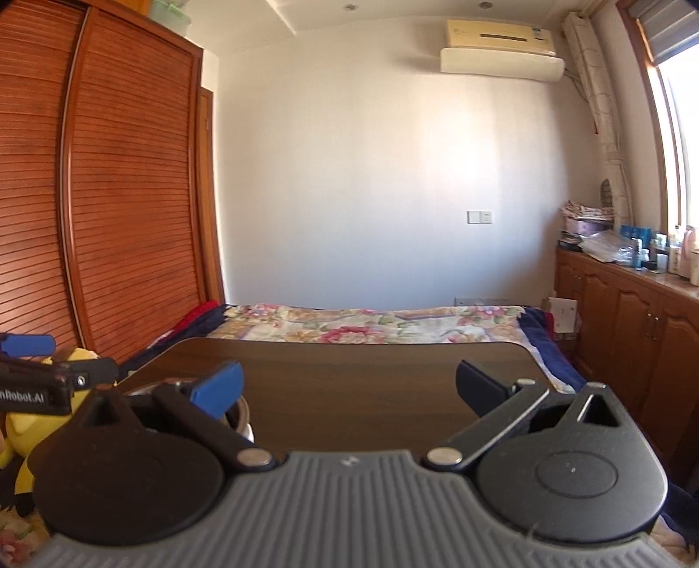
[INFO] direct distance the spot at pixel <573, 91>–the spot at pixel <368, 197> (m): 1.8
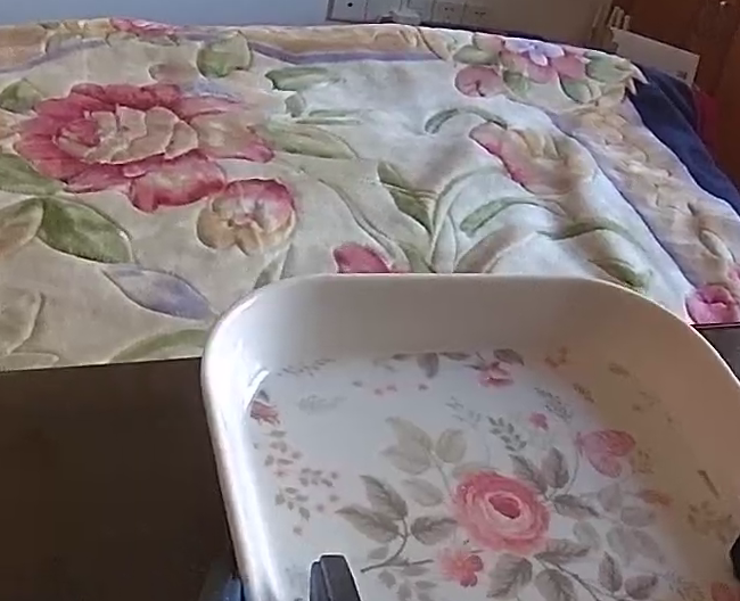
[INFO] direct distance the spot at pixel <605, 186>–the spot at pixel <29, 337> (m): 0.7
